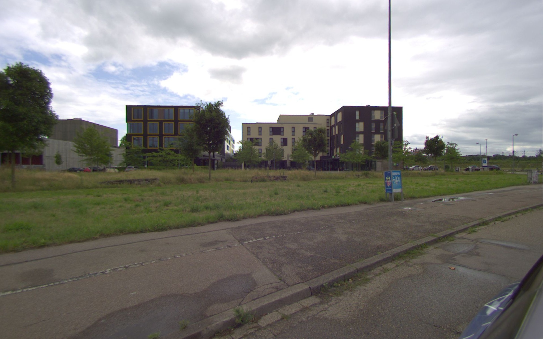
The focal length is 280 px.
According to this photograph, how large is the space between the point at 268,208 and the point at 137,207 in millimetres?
4611

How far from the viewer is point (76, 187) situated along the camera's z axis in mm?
17202

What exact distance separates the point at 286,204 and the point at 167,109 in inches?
2644

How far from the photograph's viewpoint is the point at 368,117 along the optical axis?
235ft

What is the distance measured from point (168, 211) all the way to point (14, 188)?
13670 millimetres

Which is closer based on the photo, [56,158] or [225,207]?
[225,207]

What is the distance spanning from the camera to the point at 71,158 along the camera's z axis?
77.7 metres

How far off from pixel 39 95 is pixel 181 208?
44.8 ft

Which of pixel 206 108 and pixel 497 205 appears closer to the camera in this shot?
pixel 497 205

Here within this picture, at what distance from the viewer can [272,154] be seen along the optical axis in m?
65.6

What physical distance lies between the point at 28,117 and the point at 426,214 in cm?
1949

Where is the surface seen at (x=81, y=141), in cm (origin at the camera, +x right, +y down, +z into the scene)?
(-2266, -292, 3404)

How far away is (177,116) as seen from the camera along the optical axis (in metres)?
69.0

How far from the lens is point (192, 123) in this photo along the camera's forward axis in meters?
22.3

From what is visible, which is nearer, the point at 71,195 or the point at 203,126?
the point at 71,195

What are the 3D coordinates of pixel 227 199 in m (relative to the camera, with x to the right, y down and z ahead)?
(-1.60, 1.28, 11.25)

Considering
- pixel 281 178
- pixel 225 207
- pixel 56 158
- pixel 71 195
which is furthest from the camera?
pixel 56 158

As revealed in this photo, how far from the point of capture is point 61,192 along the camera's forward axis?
14.8 m

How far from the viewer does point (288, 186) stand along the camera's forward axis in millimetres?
18481

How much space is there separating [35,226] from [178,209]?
135 inches

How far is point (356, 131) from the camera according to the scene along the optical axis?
71.5 m

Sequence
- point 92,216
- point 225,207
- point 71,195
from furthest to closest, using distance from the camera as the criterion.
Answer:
point 71,195 → point 225,207 → point 92,216

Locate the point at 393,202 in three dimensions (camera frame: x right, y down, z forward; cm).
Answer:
(484, 134, 1081)
